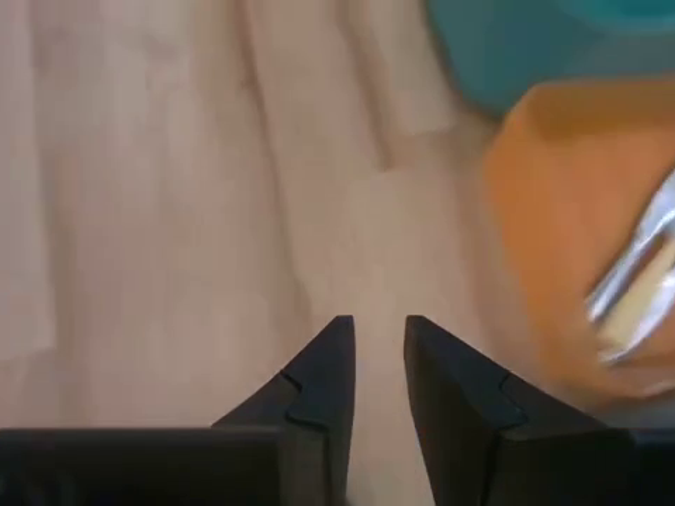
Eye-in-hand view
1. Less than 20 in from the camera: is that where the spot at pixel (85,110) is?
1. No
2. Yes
2.
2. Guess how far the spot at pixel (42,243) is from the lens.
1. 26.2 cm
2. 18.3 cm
1.
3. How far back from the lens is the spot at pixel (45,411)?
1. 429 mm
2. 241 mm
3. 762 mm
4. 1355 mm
2.
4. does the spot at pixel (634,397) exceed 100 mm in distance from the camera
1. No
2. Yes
2.
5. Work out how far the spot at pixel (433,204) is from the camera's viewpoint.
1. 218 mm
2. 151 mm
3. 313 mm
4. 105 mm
3.
